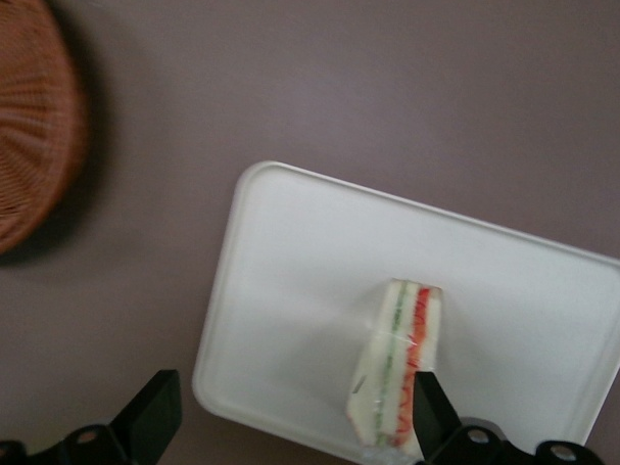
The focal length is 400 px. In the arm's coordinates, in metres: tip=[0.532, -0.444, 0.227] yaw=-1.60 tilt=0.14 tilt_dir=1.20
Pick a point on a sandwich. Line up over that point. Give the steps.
Sandwich: at (395, 369)
Spot straight below the gripper: (345, 276)
Gap right in the picture: about 0.046 m
Gap up in the picture: about -0.066 m
Picture right, in the arm's axes = (cos(yaw), sin(yaw)) = (cos(-1.60), sin(-1.60)) = (-0.029, -1.000)
Picture up, in the arm's axes = (-sin(yaw), cos(yaw)) = (1.000, -0.029)
Move = gap right * picture right + gap up * picture up = 0.046 * (-0.029, -1.000) + (-0.066) * (1.000, -0.029) = (-0.067, -0.044) m
New position = tip + move = (0.532, -0.444) + (-0.067, -0.044) = (0.465, -0.488) m
Length of the move = sqrt((-0.067)^2 + (-0.044)^2) = 0.080 m
Already lined up (within 0.02 m)? 0.080 >= 0.02, so no
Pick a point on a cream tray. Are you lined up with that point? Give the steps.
Cream tray: at (297, 264)
Spot straight below the gripper: (345, 276)
Gap right in the picture: about -0.046 m
Gap up in the picture: about 0.012 m
Picture right, in the arm's axes = (cos(yaw), sin(yaw)) = (cos(-1.60), sin(-1.60)) = (-0.029, -1.000)
Picture up, in the arm's axes = (-sin(yaw), cos(yaw)) = (1.000, -0.029)
Move = gap right * picture right + gap up * picture up = -0.046 * (-0.029, -1.000) + 0.012 * (1.000, -0.029) = (0.013, 0.046) m
New position = tip + move = (0.532, -0.444) + (0.013, 0.046) = (0.545, -0.398) m
Length of the move = sqrt(0.013^2 + 0.046^2) = 0.048 m
Lined up (within 0.02 m)? 0.048 >= 0.02, so no
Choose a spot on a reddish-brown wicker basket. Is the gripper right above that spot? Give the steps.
Reddish-brown wicker basket: at (32, 142)
Spot straight below the gripper: (345, 276)
Gap right in the picture: about -0.307 m
Gap up in the picture: about 0.133 m
Picture right, in the arm's axes = (cos(yaw), sin(yaw)) = (cos(-1.60), sin(-1.60)) = (-0.029, -1.000)
Picture up, in the arm's axes = (-sin(yaw), cos(yaw)) = (1.000, -0.029)
Move = gap right * picture right + gap up * picture up = -0.307 * (-0.029, -1.000) + 0.133 * (1.000, -0.029) = (0.142, 0.303) m
New position = tip + move = (0.532, -0.444) + (0.142, 0.303) = (0.674, -0.141) m
Length of the move = sqrt(0.142^2 + 0.303^2) = 0.335 m
Lined up (within 0.02 m)? 0.335 >= 0.02, so no
